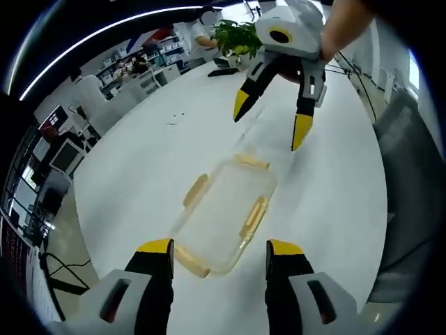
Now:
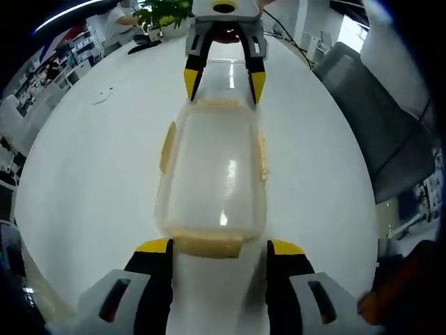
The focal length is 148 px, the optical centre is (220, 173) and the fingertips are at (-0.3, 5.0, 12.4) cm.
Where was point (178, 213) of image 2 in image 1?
[185, 236]
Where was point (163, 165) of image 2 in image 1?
[186, 203]
